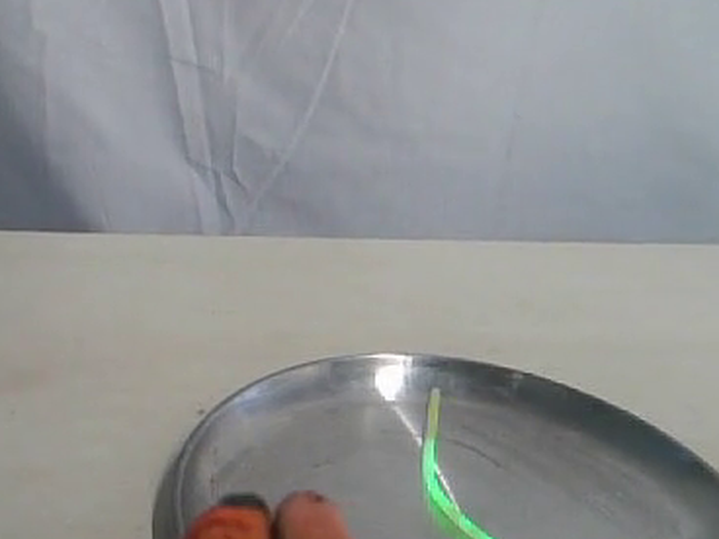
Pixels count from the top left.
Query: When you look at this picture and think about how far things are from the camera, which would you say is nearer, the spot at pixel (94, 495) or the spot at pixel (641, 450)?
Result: the spot at pixel (94, 495)
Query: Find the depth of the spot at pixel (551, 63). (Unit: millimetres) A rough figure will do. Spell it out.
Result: nine hundred five millimetres
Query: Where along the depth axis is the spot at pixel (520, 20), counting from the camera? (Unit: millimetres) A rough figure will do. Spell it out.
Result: eight hundred seventy-nine millimetres
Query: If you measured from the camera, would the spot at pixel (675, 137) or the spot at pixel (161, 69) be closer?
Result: the spot at pixel (161, 69)
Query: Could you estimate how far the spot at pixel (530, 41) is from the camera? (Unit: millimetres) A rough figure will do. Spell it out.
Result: eight hundred ninety millimetres
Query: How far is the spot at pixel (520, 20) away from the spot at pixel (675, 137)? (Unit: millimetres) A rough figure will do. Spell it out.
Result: two hundred five millimetres
